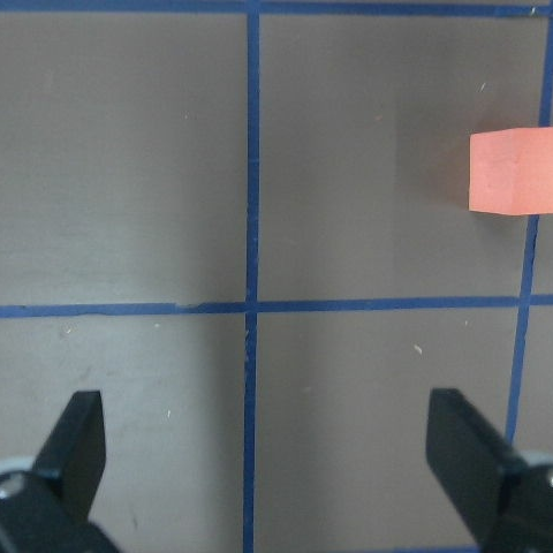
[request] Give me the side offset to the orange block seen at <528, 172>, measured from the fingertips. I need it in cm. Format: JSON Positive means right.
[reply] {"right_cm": 20}
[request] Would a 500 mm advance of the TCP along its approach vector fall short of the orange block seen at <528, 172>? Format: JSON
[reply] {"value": false}
